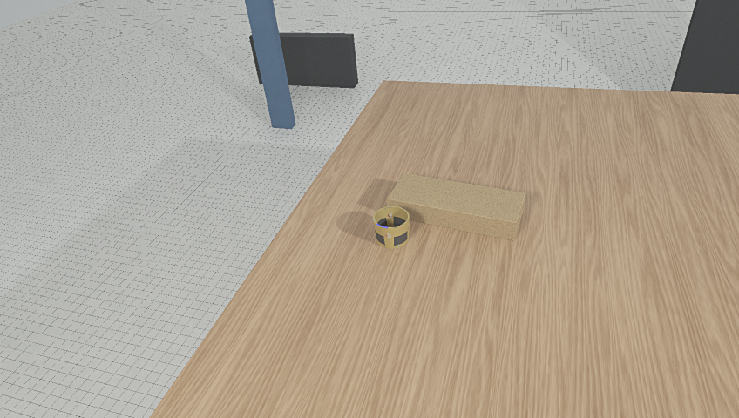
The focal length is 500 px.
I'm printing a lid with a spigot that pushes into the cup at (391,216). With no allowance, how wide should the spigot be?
About 4.2cm.
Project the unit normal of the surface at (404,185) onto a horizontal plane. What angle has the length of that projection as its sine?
About 0 degrees.
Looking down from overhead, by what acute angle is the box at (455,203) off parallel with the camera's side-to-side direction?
About 24 degrees.
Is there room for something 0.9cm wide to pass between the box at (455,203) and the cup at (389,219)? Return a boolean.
True
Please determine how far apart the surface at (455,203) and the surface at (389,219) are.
About 8.8cm.
